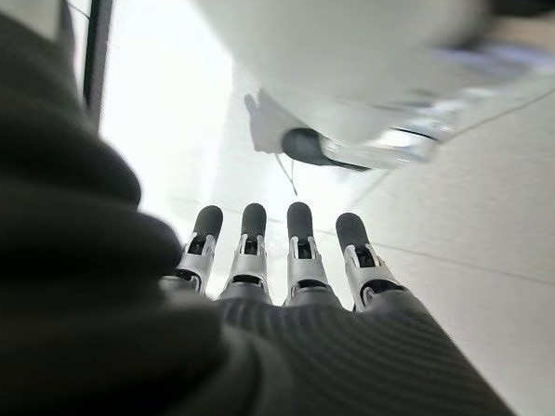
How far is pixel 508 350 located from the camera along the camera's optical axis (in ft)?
1.69

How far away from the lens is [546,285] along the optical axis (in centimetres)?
47.8

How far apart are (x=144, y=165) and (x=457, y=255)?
24.03 inches

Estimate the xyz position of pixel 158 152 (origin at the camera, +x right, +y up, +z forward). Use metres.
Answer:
(-0.244, 0.114, 0.546)

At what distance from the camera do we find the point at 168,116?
1.734 feet

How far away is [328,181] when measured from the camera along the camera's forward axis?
51.1 cm

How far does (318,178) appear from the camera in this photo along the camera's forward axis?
51.2 cm

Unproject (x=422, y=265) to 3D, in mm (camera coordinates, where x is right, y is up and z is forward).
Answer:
(253, -101, 507)

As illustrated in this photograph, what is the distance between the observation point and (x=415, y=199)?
491mm

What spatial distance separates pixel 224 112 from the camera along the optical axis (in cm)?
51.3

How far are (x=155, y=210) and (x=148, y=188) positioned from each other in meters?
0.05

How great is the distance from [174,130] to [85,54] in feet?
0.76

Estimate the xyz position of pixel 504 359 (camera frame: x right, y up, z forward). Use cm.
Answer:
(40.9, -27.6, 52.0)

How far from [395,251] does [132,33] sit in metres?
0.63

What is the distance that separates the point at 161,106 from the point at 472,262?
62.8 cm

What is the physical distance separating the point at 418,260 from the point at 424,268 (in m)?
0.02

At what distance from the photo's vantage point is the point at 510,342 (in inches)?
20.11

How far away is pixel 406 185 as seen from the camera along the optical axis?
0.49 meters
